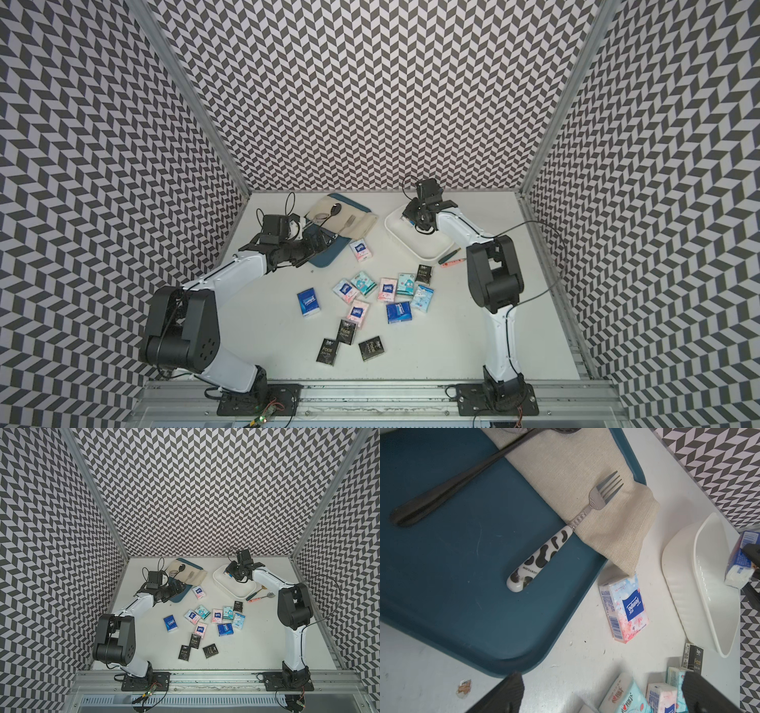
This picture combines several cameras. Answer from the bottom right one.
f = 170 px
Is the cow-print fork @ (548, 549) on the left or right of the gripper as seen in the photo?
left
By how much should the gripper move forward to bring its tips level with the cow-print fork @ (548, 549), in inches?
3.9 inches
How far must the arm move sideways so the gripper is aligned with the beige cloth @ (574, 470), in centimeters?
left 1.9 centimeters
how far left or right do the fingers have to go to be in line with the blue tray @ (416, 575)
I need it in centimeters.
left 12.6 centimeters
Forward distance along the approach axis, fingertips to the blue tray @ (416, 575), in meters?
0.047 meters
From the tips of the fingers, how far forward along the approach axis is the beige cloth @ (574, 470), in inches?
6.3 inches
